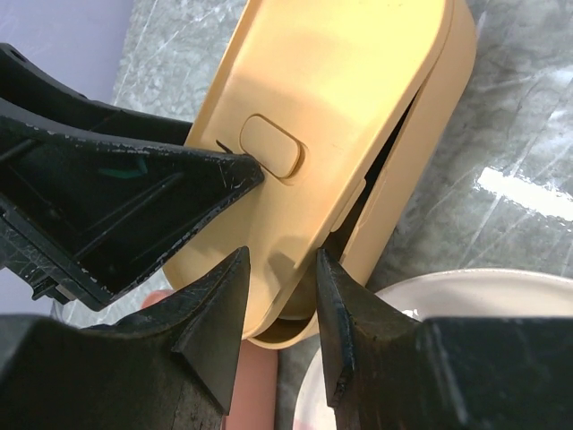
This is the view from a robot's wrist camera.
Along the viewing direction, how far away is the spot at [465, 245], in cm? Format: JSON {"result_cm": 15.3}
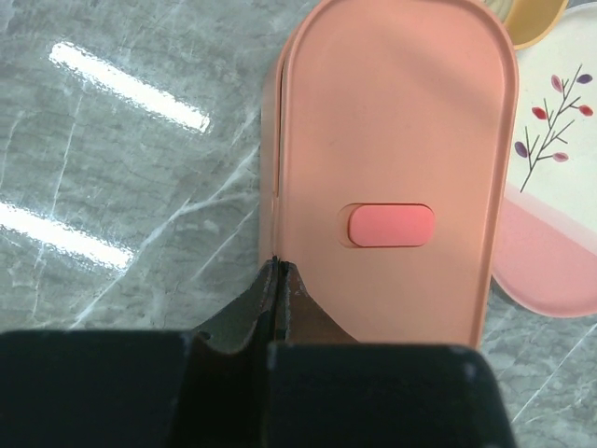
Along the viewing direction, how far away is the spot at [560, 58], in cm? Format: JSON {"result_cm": 23.1}
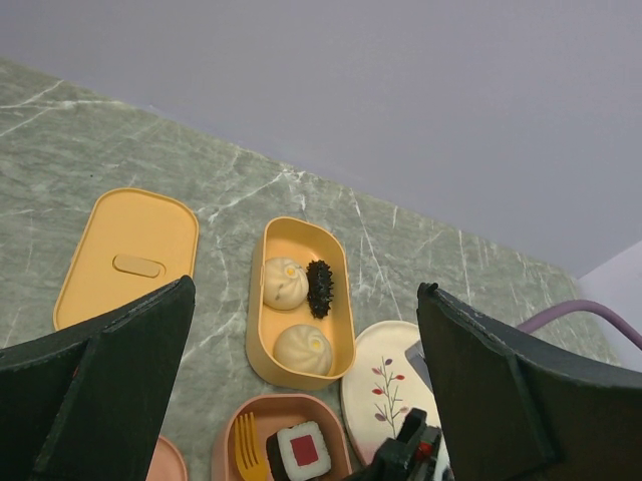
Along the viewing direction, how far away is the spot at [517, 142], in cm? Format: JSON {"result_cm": 60.9}
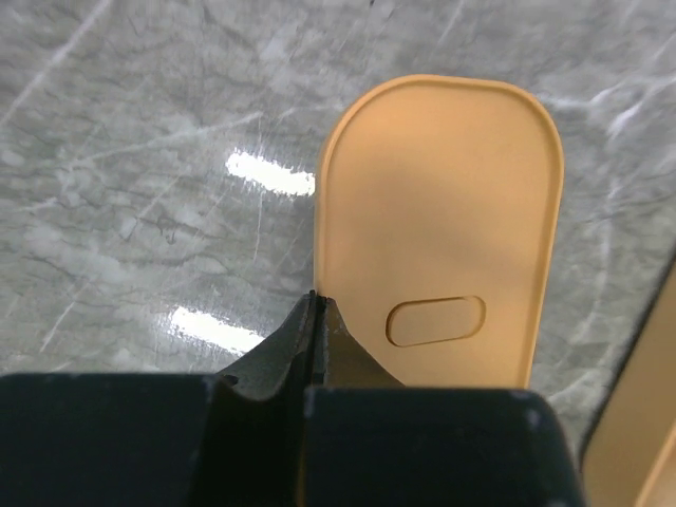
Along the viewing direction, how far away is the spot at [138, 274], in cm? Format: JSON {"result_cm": 20.0}
